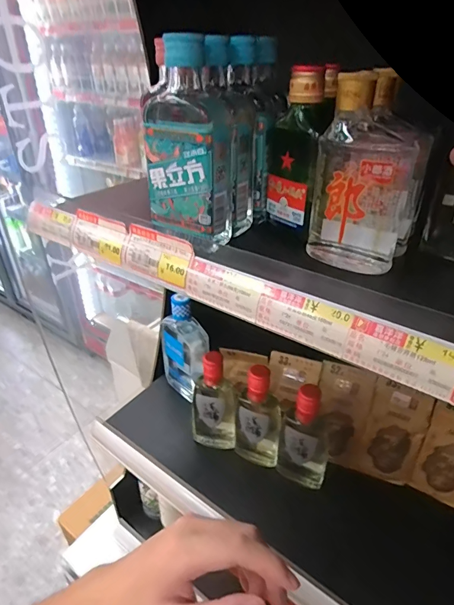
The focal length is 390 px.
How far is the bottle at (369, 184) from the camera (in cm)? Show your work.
Edges: (391, 76), (343, 270)
Real size ≈ 14.2 cm
Apparent size = √((391 − 343)² + (270 − 76)²) = 200 px
Distance = focal length × real size / apparent size = 390 × 14.2 / 200 = 27.7 cm
